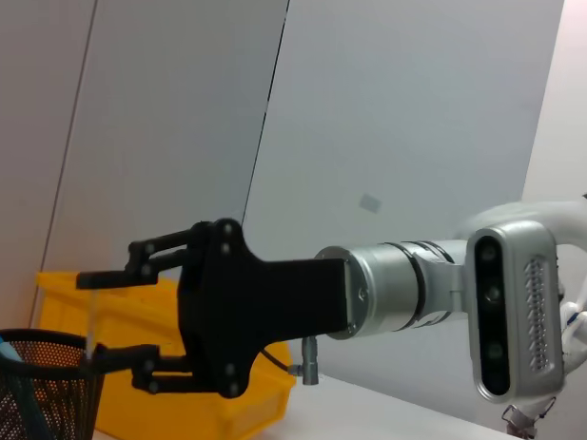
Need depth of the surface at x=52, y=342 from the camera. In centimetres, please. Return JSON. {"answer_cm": 41.2}
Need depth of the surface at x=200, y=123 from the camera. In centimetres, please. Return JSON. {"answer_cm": 76.3}
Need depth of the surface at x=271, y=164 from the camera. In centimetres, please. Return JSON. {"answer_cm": 92.7}
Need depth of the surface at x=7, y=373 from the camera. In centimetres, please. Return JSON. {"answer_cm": 33.7}
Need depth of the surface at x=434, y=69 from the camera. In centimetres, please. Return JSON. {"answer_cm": 85.9}
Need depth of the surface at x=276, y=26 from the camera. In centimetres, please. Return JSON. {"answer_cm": 91.2}
